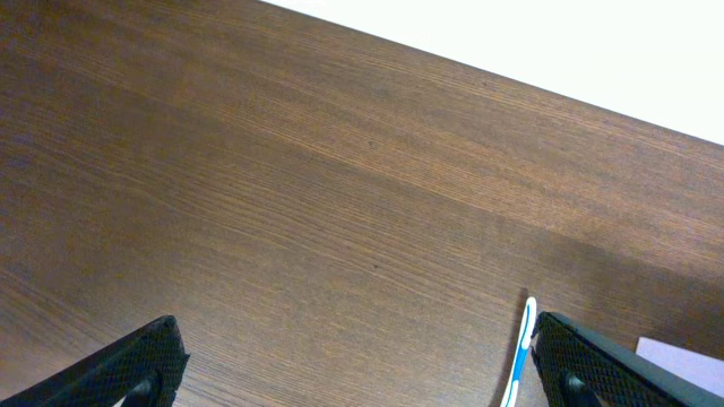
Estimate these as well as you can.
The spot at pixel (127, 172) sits 38.5 cm from the camera.
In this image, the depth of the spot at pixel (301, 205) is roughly 38.0 cm.
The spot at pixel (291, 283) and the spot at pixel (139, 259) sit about 15.7 cm from each other.
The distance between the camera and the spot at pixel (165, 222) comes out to 37.7 cm.
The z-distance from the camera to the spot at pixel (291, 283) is 36.8 cm.
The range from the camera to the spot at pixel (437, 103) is 39.7 cm.
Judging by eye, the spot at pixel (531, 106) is 39.6 cm from the camera.
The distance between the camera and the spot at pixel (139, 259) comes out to 37.1 cm.
